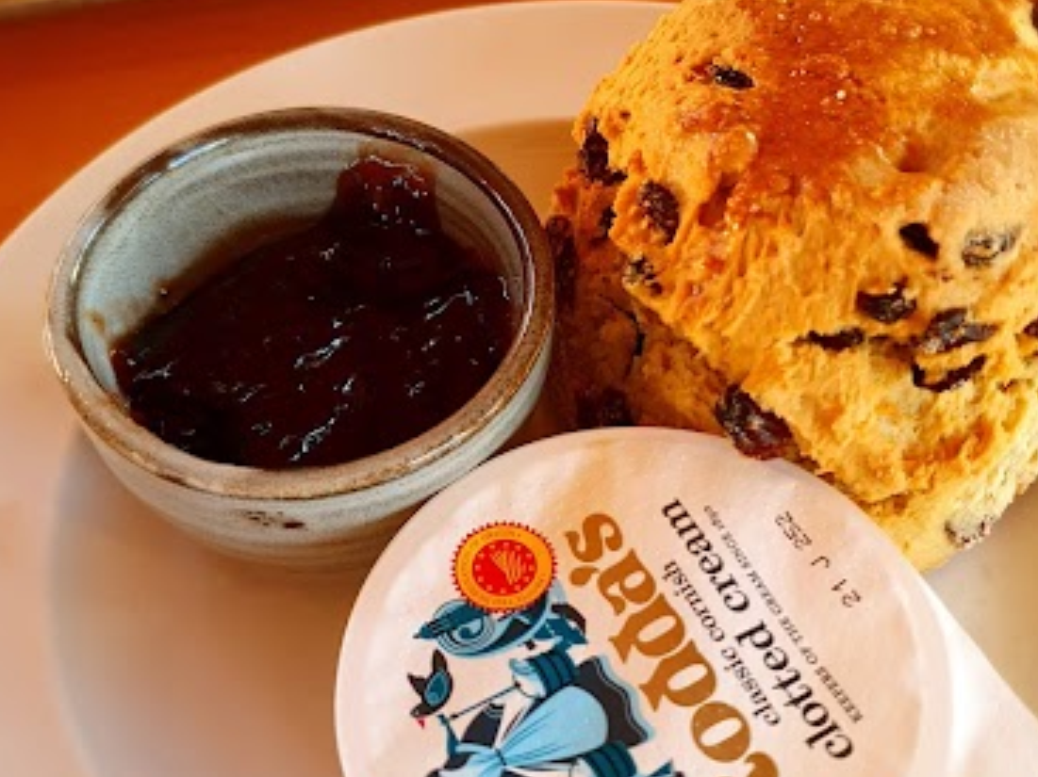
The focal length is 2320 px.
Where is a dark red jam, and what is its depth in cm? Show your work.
Location: (323, 334)
Opposite edges: (137, 416), (487, 267)
Size in the image = sqrt((487 - 137)^2 + (416 - 267)^2) = 380 px
Real size: about 4.6 cm
Depth = focal length * real size / size in the image = 2320 * 4.6 / 380 = 28.1 cm
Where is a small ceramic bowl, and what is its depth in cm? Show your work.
Location: (233, 216)
Opposite edges: (46, 312), (550, 334)
Size in the image = sqrt((550 - 46)^2 + (334 - 312)^2) = 504 px
Real size: about 5.9 cm
Depth = focal length * real size / size in the image = 2320 * 5.9 / 504 = 27.2 cm
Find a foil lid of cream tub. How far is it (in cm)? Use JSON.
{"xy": [666, 713], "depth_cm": 24.9}
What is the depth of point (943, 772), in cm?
24.6
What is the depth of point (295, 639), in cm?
28.0
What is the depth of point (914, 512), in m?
0.266
